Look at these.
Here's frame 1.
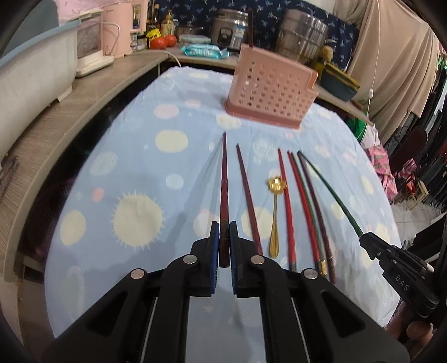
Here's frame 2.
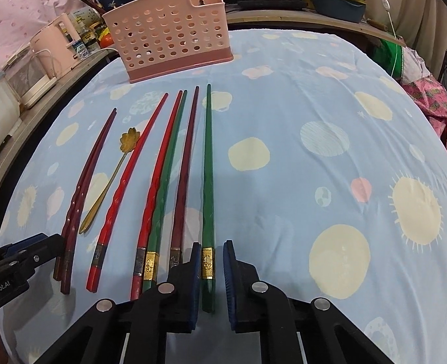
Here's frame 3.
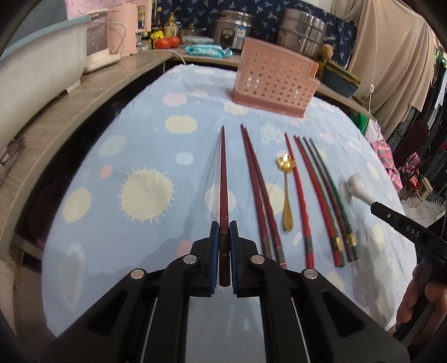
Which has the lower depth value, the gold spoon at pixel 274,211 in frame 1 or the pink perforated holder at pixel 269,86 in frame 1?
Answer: the gold spoon
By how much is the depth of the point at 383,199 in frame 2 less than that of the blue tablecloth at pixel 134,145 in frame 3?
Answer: 9.6 cm
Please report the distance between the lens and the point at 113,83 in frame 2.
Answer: 32.7 cm
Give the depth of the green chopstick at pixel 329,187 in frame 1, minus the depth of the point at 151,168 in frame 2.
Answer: 9.5 cm
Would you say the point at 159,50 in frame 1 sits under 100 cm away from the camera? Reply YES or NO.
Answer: YES
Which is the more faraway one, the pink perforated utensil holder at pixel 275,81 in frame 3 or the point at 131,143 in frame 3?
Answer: the pink perforated utensil holder at pixel 275,81 in frame 3
